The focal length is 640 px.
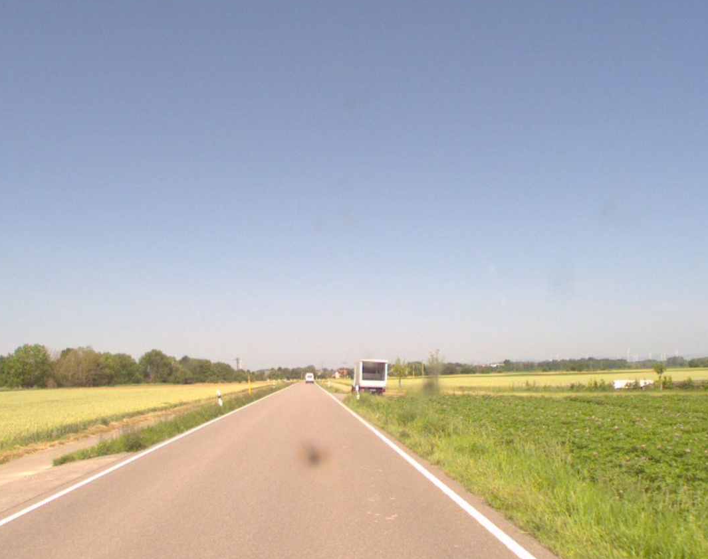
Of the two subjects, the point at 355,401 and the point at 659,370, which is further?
the point at 659,370

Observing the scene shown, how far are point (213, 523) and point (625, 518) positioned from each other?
13.0 ft

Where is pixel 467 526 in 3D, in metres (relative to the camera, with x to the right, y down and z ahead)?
(1.12, 2.45, 6.30)

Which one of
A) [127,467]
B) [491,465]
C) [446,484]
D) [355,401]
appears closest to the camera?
[446,484]

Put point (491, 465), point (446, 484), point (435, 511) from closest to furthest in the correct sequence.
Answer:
1. point (435, 511)
2. point (446, 484)
3. point (491, 465)

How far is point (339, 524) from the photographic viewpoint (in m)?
6.37

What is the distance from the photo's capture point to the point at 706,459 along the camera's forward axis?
1089cm

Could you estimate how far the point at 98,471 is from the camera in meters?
10.6

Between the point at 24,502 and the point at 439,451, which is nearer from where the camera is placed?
the point at 24,502

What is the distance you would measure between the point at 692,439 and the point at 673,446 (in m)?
2.25

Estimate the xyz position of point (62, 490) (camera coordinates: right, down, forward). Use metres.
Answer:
(-4.36, 3.09, 8.97)

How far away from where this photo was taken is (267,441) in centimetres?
1447

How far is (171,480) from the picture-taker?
9.27 m

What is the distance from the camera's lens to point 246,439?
1525cm

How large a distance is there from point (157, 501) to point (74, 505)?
1.13 metres

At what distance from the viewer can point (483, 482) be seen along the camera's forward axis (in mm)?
8220

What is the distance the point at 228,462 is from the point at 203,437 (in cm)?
564

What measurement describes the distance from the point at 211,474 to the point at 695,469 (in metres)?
7.99

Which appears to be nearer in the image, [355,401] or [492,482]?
[492,482]

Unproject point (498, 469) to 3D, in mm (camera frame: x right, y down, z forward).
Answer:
(1993, 2652, 8958)

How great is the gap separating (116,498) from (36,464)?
24.5 ft

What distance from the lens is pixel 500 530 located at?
5.98 meters

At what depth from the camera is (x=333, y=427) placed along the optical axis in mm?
17802
